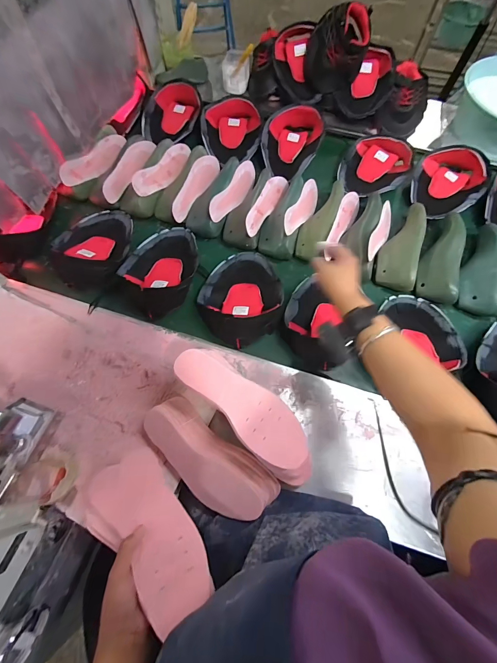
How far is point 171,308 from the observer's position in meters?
0.69

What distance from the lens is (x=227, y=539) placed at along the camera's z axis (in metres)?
0.48

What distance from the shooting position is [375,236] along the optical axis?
2.251 feet

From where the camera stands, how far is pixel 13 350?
61.6 cm

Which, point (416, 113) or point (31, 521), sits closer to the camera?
point (31, 521)

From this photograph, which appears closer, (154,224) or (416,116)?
(154,224)

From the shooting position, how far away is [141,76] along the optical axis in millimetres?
911

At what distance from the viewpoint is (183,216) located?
2.479ft

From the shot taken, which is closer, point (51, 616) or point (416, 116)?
point (51, 616)

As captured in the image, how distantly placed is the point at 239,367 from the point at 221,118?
2.523 feet

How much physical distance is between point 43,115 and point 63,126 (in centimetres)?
3.9

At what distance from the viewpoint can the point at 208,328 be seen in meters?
0.70

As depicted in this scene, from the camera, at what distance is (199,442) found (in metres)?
0.51

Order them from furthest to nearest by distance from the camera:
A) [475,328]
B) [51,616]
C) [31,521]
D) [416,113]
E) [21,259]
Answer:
[416,113], [21,259], [475,328], [51,616], [31,521]

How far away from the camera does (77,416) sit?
57.9 centimetres

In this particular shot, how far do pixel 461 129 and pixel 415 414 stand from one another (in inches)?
39.45

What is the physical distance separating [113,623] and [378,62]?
4.456ft

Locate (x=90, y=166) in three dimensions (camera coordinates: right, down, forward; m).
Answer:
(-0.419, -0.441, 0.787)

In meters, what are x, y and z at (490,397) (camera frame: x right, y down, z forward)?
(0.477, 0.129, 0.583)

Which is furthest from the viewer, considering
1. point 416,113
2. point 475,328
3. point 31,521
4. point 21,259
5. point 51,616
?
point 416,113

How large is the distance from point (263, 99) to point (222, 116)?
0.582 ft

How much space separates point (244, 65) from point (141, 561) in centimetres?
125.6

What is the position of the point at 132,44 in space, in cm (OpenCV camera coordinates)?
(-33.4, -82.8, 83.3)
